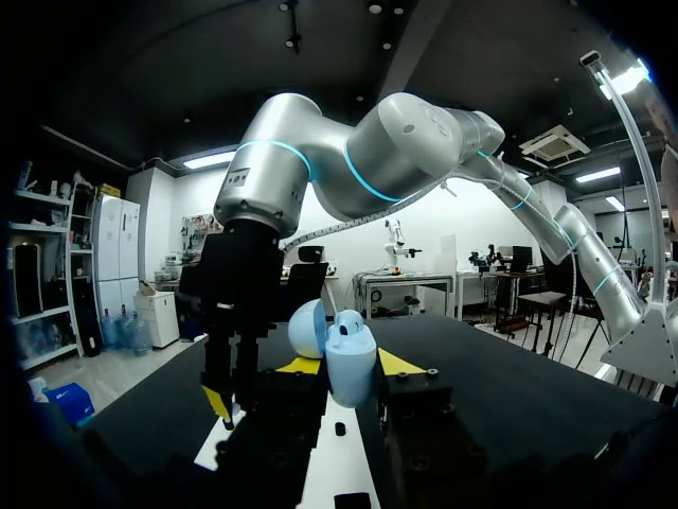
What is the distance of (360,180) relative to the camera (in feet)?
0.709

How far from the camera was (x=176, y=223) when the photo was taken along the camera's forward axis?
279.1 cm

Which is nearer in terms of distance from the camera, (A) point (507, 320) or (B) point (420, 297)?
(A) point (507, 320)

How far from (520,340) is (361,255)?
238.9 centimetres

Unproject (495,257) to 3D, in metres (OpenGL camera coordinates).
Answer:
(2.089, 0.146, -2.853)

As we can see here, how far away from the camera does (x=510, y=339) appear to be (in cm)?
207.1

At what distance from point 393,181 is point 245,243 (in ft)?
0.490

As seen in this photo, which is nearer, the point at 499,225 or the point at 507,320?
the point at 507,320

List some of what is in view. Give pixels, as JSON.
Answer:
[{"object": "case", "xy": [351, 369]}]

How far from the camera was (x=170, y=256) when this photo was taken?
2.619 meters

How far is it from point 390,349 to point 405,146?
374mm

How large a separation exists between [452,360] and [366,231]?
9.315 feet

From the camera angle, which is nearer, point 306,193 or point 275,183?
point 275,183

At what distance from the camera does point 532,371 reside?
0.806 ft

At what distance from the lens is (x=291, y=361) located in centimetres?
37.3

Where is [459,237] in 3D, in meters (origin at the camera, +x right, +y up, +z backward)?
(1.657, 0.475, -3.253)

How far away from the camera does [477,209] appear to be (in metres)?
3.317

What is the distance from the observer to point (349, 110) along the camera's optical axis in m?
2.702
